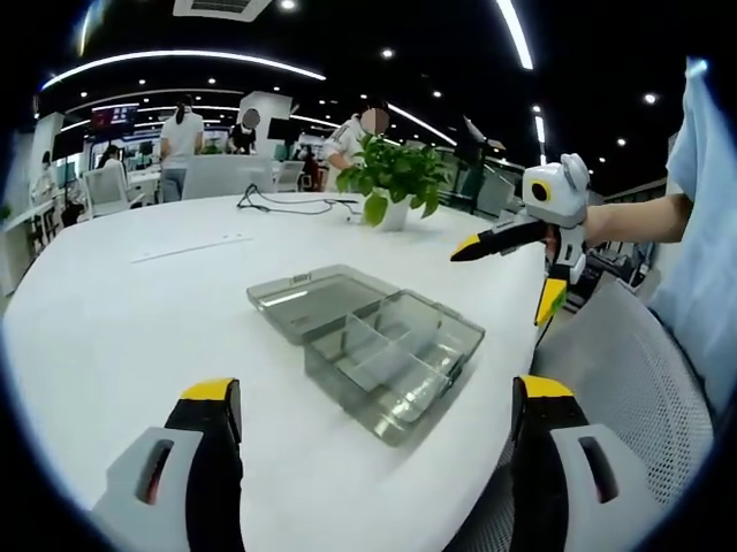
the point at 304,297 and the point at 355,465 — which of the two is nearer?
the point at 355,465

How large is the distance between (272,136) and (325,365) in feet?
13.080

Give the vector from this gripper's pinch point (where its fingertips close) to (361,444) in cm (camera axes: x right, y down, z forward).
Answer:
(-1.4, 7.3, 3.8)

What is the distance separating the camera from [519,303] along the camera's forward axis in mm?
450

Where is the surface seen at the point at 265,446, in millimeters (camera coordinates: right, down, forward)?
(-81, 127, 132)

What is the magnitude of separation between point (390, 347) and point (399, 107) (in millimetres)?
5717

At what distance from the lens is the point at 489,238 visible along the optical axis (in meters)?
0.290

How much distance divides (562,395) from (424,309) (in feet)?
0.733

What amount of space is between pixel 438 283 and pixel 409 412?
30.3cm

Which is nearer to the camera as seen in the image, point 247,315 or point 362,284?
point 247,315

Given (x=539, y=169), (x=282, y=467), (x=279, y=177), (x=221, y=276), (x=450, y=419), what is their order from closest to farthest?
(x=282, y=467)
(x=450, y=419)
(x=539, y=169)
(x=221, y=276)
(x=279, y=177)

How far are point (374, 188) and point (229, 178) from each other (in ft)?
2.543

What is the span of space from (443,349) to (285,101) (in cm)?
589.5

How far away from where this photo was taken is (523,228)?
261 millimetres

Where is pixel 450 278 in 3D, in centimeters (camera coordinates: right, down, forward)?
(16.0, 1.0, 49.4)

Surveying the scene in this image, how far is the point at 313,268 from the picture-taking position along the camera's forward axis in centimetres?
41.8

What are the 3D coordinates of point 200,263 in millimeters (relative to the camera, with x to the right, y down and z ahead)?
(-306, -18, 348)

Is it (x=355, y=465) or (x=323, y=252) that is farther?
(x=323, y=252)

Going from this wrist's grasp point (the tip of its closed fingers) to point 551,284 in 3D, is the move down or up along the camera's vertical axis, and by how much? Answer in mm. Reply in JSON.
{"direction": "up", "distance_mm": 49}

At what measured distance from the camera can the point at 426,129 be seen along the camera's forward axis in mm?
4808

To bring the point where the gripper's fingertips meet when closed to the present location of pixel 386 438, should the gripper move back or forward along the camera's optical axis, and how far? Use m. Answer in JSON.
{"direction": "forward", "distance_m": 0.047}

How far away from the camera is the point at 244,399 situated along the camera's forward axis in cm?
16.5

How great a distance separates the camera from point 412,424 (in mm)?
134

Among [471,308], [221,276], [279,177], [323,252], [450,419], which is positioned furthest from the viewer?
[279,177]

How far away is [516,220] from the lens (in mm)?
273

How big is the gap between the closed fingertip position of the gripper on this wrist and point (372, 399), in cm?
4.4

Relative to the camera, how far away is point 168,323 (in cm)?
20.8
